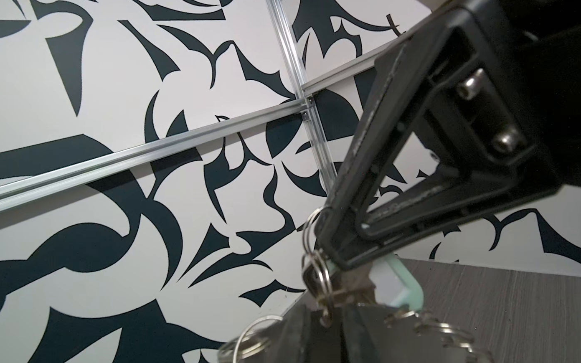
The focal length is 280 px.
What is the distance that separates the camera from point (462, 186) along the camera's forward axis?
9.7 cm

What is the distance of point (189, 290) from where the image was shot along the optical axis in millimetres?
578

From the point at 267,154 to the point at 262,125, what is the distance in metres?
0.069

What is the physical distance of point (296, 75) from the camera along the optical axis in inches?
30.00

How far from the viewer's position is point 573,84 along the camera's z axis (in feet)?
0.215

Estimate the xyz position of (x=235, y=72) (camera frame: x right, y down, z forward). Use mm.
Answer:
(-126, -243, 667)

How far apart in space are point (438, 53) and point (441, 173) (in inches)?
2.13

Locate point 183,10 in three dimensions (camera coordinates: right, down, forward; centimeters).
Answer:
(-22.1, -33.7, 59.4)

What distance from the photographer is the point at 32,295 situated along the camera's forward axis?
0.450m

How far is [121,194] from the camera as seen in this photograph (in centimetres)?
52.0

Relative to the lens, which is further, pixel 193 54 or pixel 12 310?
pixel 193 54

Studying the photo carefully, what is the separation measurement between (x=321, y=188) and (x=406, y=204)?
72.4 centimetres

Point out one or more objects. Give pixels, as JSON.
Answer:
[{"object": "flat silver perforated keyring", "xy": [448, 332]}]

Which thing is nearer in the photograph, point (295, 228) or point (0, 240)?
point (0, 240)

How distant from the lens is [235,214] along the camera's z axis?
65.1cm

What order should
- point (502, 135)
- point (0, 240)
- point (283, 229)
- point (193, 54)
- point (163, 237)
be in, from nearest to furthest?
point (502, 135)
point (0, 240)
point (163, 237)
point (193, 54)
point (283, 229)

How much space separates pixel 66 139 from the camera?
1.556 feet

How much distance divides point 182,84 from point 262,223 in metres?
0.336
